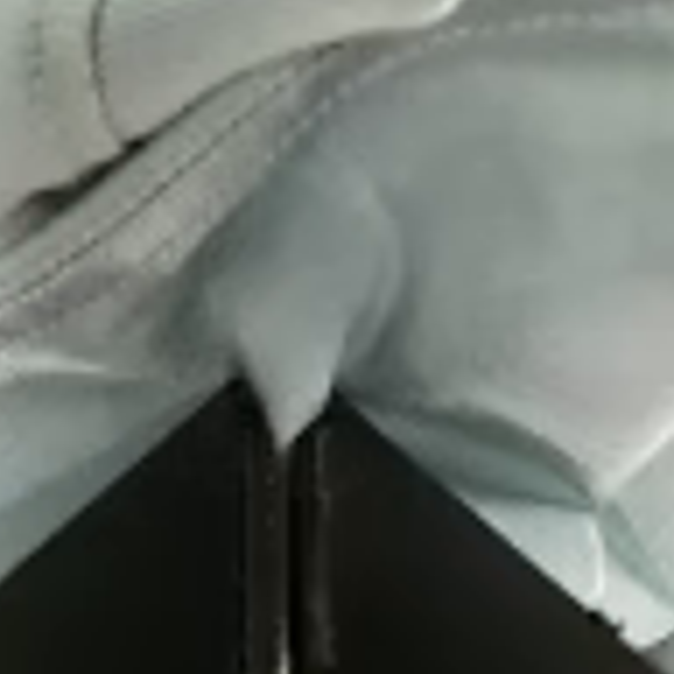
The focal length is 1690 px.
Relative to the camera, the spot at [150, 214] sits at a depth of 0.13 metres.
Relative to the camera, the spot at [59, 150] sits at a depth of 0.13 metres.
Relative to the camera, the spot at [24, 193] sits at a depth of 0.13 metres.
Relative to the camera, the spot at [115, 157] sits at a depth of 0.13 metres.
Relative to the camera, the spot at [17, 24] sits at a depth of 0.12 metres.
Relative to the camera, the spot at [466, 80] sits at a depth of 0.14 metres.
